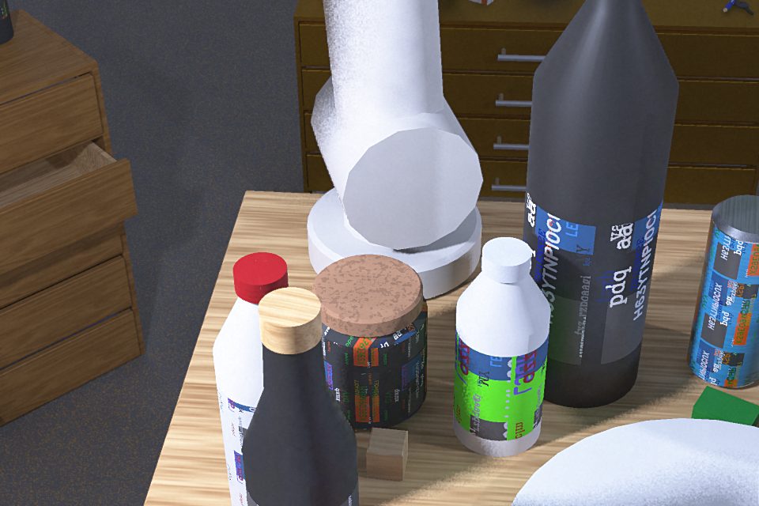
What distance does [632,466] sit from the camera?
2.672ft

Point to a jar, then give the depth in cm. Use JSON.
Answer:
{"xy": [374, 338], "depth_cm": 80.9}

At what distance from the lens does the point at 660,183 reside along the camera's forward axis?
785 millimetres

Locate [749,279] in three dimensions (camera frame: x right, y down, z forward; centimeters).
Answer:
(24.2, 1.7, 82.5)

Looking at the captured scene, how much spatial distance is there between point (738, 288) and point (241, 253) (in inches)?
15.73

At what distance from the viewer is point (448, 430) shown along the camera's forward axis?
859 mm

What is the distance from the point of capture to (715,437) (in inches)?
32.66

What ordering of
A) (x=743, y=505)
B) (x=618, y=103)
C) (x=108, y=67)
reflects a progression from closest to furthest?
(x=618, y=103) → (x=743, y=505) → (x=108, y=67)

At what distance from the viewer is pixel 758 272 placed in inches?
32.34

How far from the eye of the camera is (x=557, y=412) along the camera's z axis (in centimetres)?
87.1

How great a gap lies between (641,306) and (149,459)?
1.417 m

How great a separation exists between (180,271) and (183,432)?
1.680m

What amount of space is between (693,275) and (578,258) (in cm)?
22.9

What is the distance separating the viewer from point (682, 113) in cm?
238.2

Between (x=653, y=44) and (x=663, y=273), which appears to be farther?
(x=663, y=273)

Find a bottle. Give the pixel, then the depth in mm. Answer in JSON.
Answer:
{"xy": [297, 414], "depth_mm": 622}

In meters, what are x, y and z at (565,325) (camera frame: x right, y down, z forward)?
(0.123, 0.048, 0.834)

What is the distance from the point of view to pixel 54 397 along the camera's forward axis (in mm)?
2208

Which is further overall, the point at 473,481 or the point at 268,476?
the point at 473,481
